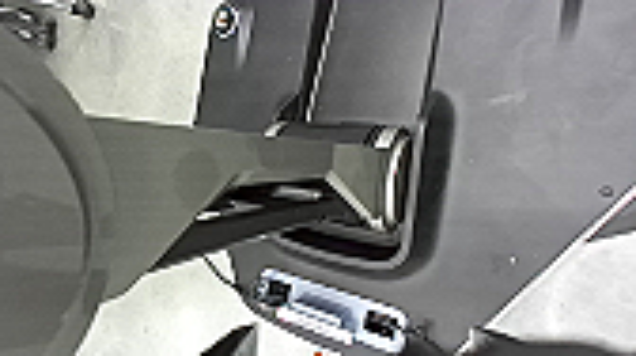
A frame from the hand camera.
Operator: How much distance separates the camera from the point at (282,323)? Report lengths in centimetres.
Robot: 49.4cm
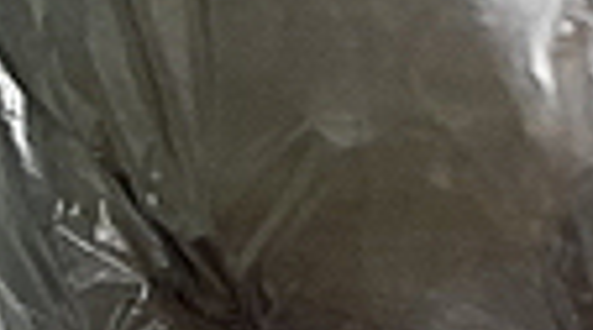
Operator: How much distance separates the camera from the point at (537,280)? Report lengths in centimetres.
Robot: 11.9cm
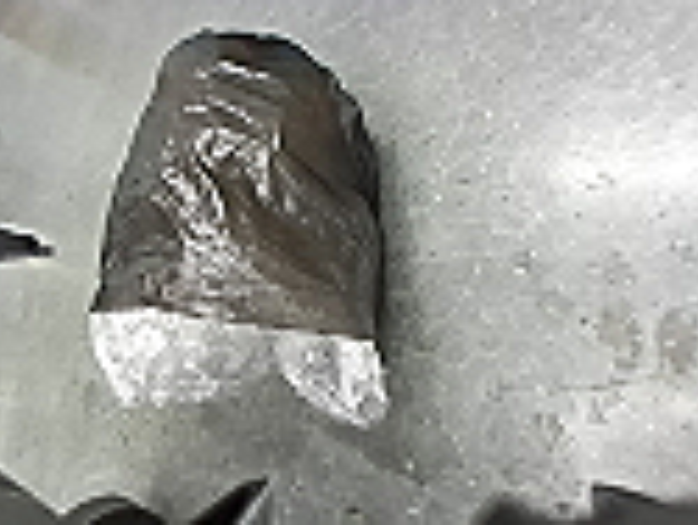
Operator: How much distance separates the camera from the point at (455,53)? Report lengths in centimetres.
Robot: 53.7cm
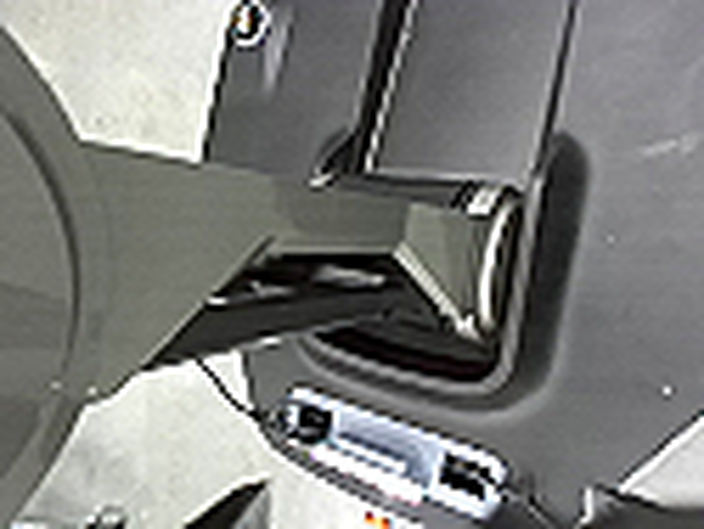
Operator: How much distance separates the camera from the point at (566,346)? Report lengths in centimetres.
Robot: 38.8cm
